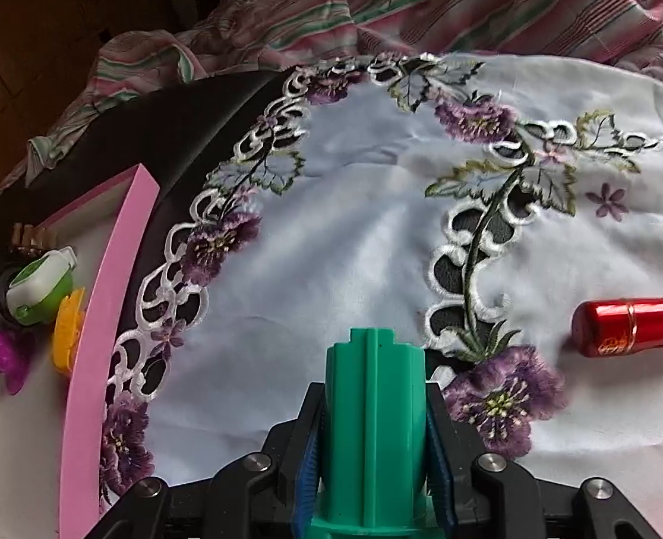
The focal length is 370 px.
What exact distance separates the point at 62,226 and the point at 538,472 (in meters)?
0.423

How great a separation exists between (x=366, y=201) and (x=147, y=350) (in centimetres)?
15.8

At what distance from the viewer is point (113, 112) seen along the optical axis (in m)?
0.536

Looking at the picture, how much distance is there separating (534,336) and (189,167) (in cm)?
29.5

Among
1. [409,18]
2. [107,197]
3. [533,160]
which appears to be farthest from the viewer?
[409,18]

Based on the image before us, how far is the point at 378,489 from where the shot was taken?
0.080m

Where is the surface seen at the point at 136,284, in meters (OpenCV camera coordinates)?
(-0.135, 0.008, 0.227)

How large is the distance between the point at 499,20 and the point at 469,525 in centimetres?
53.5

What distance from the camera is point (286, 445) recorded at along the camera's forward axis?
0.085 metres

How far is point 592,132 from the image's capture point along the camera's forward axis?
0.685 ft

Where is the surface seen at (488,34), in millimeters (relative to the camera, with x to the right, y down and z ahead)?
(200, -325, 386)

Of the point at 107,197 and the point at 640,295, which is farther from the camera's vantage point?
the point at 107,197

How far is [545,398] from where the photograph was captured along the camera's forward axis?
13.0 centimetres

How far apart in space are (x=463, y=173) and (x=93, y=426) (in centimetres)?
26.6

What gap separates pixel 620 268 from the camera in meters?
0.152

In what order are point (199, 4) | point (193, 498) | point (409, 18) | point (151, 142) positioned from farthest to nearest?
point (199, 4) > point (409, 18) > point (151, 142) > point (193, 498)

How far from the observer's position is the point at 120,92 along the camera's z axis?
53.3 centimetres

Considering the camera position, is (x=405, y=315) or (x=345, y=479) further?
(x=405, y=315)

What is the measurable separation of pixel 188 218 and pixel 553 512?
0.865ft

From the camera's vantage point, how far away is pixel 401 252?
19.0 cm

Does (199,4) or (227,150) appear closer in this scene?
(227,150)

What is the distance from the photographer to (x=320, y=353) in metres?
0.168

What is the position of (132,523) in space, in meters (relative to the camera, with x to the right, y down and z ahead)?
(-0.043, 0.050, 0.053)
